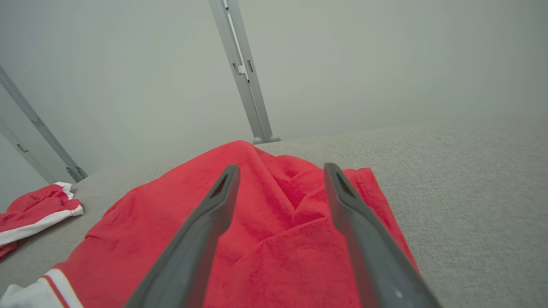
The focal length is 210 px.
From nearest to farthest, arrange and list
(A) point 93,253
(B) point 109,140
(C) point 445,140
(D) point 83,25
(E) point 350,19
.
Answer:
(A) point 93,253 < (C) point 445,140 < (E) point 350,19 < (D) point 83,25 < (B) point 109,140

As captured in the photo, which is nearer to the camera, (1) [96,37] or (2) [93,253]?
(2) [93,253]

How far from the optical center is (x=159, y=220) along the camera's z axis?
0.27 m

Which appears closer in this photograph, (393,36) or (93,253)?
(93,253)

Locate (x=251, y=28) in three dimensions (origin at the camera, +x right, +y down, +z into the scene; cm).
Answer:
(-6.3, -35.4, 59.2)

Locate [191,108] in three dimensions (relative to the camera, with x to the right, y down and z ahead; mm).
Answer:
(-300, -164, 763)

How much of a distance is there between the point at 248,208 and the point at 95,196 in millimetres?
379

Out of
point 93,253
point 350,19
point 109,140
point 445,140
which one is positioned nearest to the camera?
point 93,253

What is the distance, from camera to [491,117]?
352 millimetres

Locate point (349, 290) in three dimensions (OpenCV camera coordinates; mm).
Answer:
(58, 105, 159)

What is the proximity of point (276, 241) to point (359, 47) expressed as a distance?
0.58 meters

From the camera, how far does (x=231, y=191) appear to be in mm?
93

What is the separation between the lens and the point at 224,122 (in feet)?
2.53

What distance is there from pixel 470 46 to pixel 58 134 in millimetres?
1596

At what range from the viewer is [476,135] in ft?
1.02

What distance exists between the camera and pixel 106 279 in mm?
208

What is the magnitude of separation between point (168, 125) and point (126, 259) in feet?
2.22

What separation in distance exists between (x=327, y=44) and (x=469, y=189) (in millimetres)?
495

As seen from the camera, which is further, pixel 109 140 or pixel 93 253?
pixel 109 140

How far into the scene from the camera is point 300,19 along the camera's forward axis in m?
0.56

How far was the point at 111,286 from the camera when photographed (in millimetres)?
203

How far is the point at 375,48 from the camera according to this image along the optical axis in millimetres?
563

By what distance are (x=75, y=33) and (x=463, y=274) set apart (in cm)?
110.3
